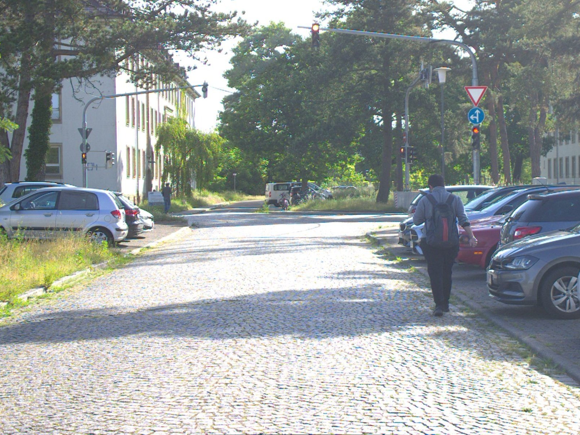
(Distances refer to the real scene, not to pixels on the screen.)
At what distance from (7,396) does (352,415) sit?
105 inches

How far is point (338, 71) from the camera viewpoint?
70.7 meters

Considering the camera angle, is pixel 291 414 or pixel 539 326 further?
pixel 539 326

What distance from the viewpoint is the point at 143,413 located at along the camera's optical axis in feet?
27.1

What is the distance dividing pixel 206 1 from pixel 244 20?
5.06 meters

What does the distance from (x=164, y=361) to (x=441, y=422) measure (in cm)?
329

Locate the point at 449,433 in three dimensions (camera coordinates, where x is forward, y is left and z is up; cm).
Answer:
(773, -99, -133)

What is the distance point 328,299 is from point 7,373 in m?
7.20

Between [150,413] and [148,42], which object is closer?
[150,413]

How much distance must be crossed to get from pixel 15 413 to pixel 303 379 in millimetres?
2391

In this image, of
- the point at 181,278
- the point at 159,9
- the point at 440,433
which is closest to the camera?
the point at 440,433

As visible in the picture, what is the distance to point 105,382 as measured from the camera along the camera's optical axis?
962cm

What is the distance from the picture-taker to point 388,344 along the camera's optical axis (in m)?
12.0

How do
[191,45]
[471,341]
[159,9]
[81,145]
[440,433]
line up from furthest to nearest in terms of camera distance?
1. [81,145]
2. [159,9]
3. [191,45]
4. [471,341]
5. [440,433]

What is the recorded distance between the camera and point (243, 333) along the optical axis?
500 inches

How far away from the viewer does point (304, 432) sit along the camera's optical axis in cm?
774

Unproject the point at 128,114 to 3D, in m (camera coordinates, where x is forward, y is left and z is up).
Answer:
(77.97, 10.16, 6.42)

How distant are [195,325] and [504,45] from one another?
51.1 m

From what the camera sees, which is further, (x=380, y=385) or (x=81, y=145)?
(x=81, y=145)

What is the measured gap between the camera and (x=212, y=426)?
312 inches

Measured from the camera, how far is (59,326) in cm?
1370

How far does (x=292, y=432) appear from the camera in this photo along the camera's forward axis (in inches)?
300

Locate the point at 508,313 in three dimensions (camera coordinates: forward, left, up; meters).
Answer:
(15.26, -2.68, -1.18)
